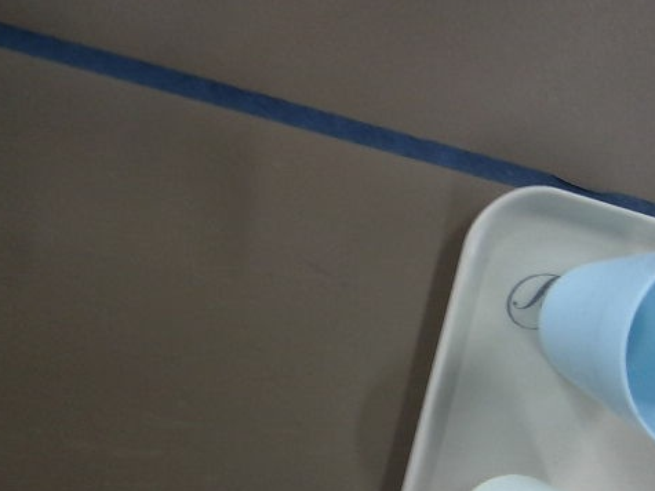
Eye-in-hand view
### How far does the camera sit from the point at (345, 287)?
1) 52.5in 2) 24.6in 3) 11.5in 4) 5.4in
3

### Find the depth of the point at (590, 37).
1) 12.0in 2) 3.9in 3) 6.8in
1

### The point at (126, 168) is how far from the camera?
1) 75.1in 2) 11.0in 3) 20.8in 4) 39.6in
2

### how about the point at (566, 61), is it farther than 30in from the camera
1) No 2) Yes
1

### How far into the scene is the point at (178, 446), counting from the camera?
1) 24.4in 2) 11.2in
2

